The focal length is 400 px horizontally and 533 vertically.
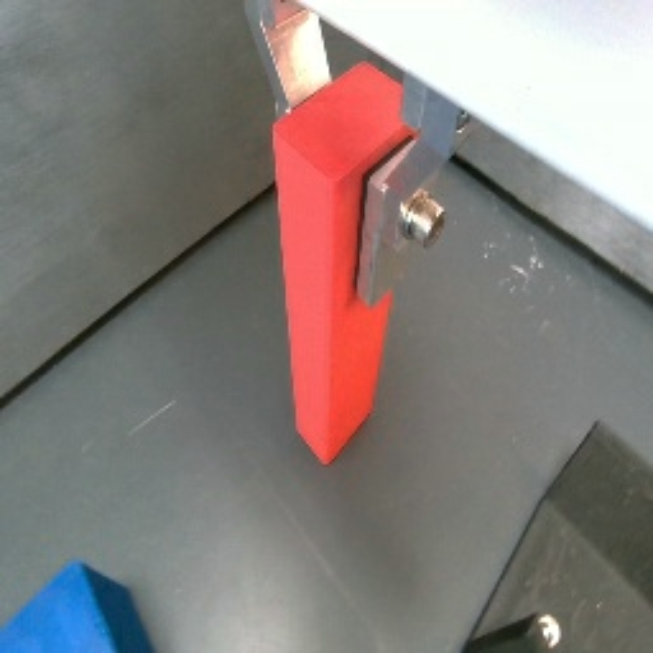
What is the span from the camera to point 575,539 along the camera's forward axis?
20.1 centimetres

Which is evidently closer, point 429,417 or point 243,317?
point 429,417

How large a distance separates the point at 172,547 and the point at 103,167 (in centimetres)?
18.4

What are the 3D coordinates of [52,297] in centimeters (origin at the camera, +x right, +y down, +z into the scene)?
(-16.7, -1.5, 24.8)

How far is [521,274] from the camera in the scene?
28.8cm

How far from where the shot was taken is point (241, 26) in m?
0.299

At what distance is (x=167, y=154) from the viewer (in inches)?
10.93

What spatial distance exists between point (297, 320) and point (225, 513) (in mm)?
99

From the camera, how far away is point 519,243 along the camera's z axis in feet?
0.988

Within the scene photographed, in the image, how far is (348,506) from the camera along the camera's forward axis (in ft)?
0.709

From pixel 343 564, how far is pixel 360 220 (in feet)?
0.456

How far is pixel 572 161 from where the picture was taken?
6.2 centimetres

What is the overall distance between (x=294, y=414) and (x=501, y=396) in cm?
12.7

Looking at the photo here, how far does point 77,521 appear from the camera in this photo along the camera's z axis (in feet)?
0.698

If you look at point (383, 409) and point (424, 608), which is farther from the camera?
point (383, 409)

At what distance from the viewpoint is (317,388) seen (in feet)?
0.614

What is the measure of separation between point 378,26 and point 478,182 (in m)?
0.286

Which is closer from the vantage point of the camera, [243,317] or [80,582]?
[80,582]

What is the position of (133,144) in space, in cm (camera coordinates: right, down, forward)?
(-12.4, -9.3, 26.6)

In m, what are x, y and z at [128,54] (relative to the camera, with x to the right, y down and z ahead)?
(-0.126, -0.136, 0.261)

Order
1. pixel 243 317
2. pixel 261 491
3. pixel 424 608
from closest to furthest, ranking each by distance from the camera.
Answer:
pixel 424 608 < pixel 261 491 < pixel 243 317

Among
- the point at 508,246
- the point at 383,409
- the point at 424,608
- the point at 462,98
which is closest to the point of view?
the point at 462,98

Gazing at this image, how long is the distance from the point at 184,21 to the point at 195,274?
0.133 m
